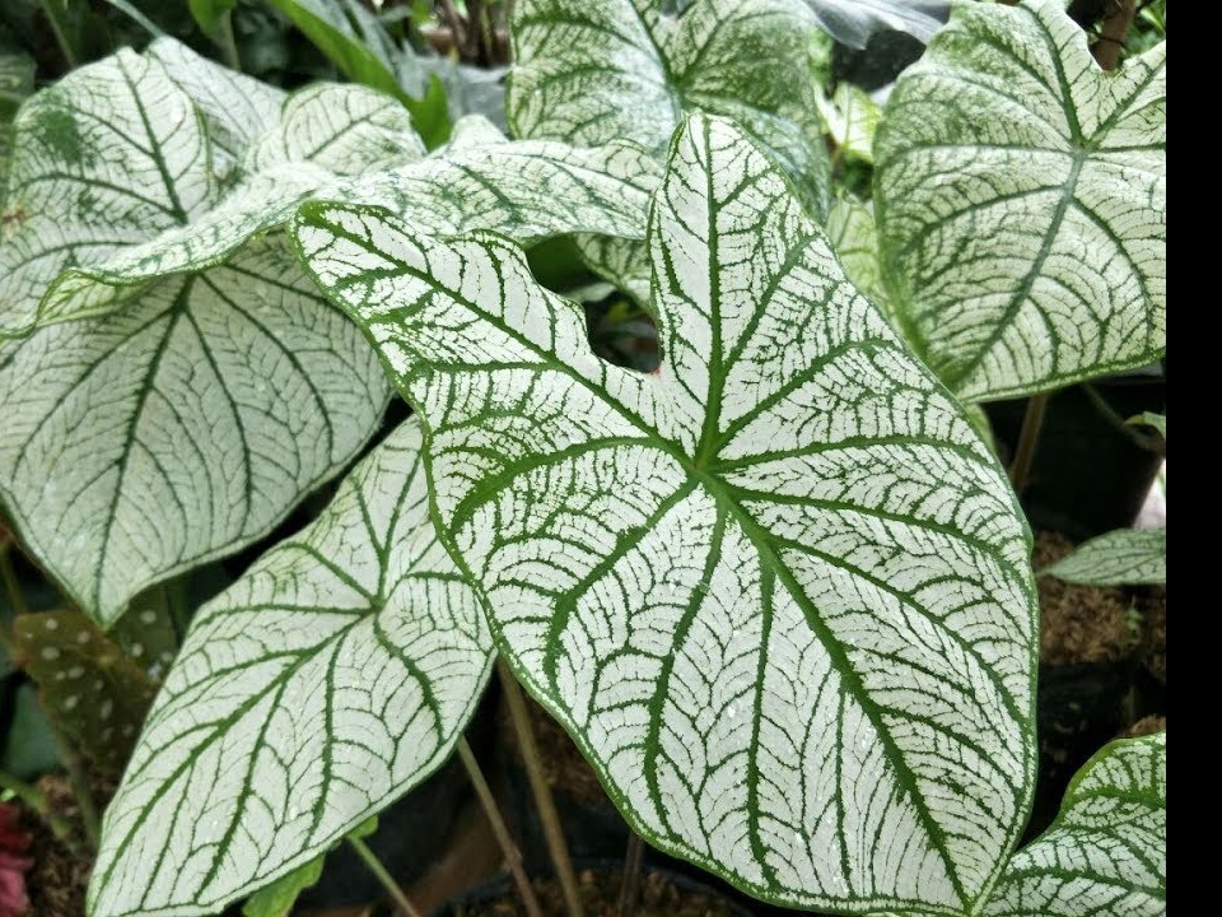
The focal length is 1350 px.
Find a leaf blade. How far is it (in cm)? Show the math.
Position in the image: (722, 539)
Opposite edges: (376, 213), (983, 885)
Size in pixels = sqrt((983 - 376)**2 + (885 - 213)**2) = 906 px
Real size ~ 22.0 cm
Depth = focal length * real size / size in pixels = 1350 * 22.0 / 906 = 32.8 cm
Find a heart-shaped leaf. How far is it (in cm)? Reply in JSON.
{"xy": [209, 308], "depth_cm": 47.2}
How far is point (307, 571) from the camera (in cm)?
42.6
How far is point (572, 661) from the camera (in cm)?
31.4
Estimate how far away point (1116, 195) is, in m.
0.406
